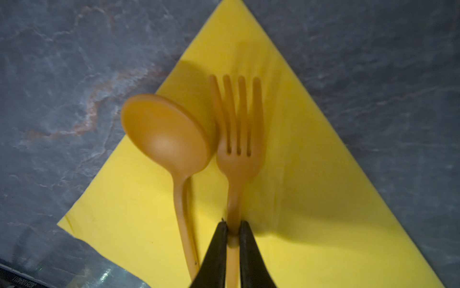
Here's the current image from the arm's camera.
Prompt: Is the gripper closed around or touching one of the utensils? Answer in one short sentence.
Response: Yes, the gripper's fingers are at the handle of the fork.

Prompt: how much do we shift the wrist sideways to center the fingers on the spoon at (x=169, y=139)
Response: That's 2.8 centimetres left.

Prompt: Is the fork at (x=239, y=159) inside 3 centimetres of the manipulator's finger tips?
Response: No.

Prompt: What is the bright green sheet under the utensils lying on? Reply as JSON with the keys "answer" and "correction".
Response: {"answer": "a dark grey surface with lighter veins", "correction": "the sheet is yellow, not green"}

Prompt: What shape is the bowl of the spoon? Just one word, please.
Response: Oval

